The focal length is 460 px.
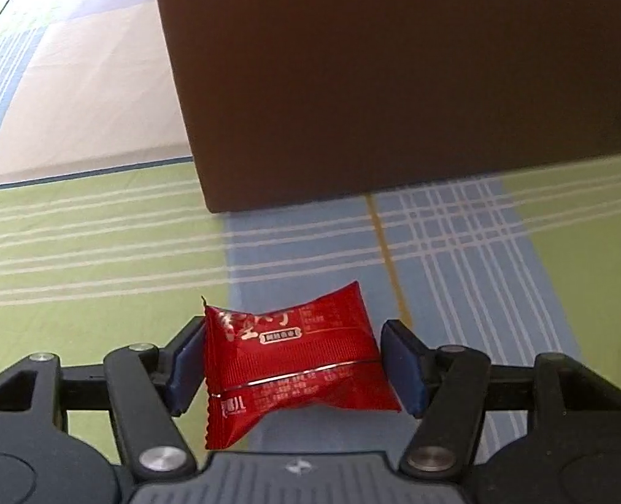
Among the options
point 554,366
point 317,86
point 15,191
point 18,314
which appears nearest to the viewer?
point 554,366

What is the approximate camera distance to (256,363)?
12.9 centimetres

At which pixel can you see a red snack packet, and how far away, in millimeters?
[293, 366], 129 millimeters

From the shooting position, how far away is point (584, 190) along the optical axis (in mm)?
220

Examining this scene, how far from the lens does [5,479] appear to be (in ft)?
0.159

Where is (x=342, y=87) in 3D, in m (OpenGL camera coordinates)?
(0.011, 0.057, -0.152)

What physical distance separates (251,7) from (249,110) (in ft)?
0.136

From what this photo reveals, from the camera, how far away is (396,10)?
12.7 cm

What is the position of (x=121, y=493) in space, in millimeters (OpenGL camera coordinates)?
(-26, -35, -54)

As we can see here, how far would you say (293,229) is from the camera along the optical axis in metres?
0.205

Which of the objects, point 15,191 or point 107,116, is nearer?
point 15,191

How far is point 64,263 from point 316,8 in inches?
6.21

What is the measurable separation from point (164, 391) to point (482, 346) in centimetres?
13.3

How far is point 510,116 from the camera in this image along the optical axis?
0.599 ft

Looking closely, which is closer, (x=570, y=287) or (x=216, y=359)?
(x=216, y=359)

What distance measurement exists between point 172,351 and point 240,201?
0.103 metres

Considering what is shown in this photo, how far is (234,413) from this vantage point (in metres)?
0.122

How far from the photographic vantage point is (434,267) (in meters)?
0.196
